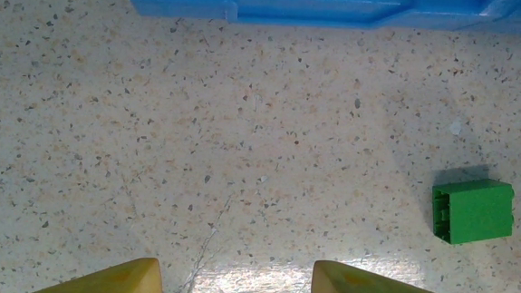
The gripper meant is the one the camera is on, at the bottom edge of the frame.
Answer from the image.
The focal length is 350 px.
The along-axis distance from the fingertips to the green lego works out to 97 millimeters.
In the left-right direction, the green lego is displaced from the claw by 134 millimeters right.
